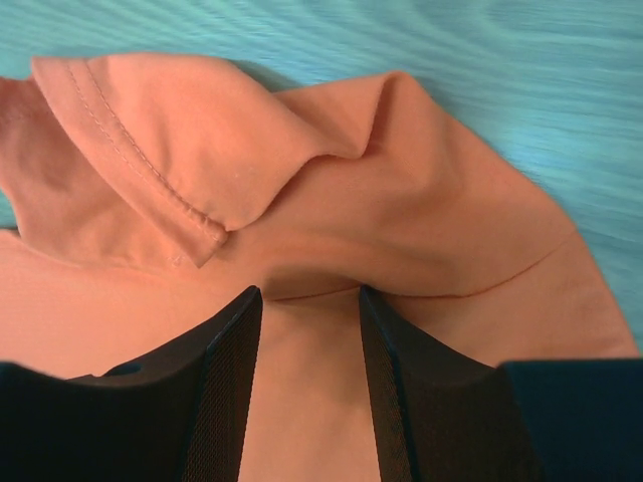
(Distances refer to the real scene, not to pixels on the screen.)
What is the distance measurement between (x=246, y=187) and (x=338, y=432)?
0.107 metres

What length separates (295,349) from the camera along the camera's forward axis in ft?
0.528

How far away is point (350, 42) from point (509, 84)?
52mm

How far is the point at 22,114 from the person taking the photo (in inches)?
6.34

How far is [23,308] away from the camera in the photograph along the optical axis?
0.643 feet

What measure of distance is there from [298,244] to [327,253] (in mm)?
11

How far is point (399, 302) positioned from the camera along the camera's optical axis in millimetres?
144

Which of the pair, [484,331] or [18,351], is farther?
[18,351]

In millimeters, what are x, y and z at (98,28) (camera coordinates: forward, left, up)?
(156, 89, 86)

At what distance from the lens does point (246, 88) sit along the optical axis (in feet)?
0.426

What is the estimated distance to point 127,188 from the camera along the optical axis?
0.150 metres

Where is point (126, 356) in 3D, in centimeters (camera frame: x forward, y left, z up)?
(18.4, 9.2, -5.3)

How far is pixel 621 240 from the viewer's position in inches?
4.79

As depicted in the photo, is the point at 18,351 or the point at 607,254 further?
the point at 18,351

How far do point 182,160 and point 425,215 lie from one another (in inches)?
3.52

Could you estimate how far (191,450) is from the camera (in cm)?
6.9

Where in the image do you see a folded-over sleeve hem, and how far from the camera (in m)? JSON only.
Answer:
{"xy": [131, 131], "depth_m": 0.148}

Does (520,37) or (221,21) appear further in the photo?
(221,21)
